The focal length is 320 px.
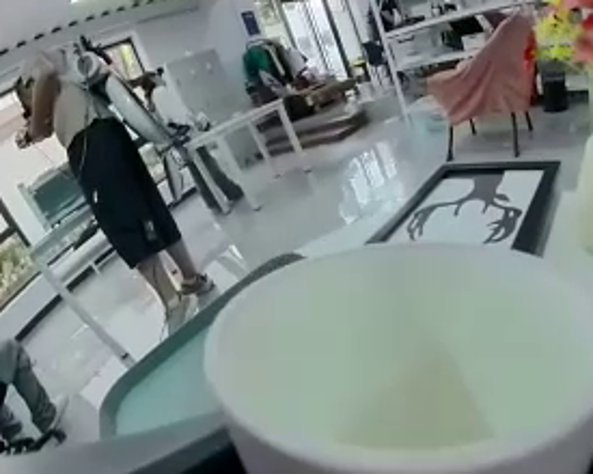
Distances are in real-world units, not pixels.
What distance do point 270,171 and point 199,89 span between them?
170.8 cm

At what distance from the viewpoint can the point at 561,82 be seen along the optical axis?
193.0cm

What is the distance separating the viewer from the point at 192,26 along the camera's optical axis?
4656 mm

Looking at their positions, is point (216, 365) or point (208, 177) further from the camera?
point (208, 177)

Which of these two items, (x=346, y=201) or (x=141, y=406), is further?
(x=346, y=201)

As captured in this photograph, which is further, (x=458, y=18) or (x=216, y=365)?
(x=458, y=18)

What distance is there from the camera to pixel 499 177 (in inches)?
11.74

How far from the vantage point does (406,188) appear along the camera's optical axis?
2027mm

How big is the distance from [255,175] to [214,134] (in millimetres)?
1388

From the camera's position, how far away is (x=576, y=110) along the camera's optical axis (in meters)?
1.905

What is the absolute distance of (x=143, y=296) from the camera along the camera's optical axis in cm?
257.6

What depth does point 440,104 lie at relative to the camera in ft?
6.287

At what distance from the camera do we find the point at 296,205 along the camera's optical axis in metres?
2.643

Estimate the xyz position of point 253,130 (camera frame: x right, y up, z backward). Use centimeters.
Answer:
(-46.2, 106.8, -338.0)

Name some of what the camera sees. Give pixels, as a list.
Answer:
- white cup (417, 397)

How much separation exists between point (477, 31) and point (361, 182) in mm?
2109

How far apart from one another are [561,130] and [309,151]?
2803 mm

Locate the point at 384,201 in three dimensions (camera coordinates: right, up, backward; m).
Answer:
(0.549, 0.232, -2.024)
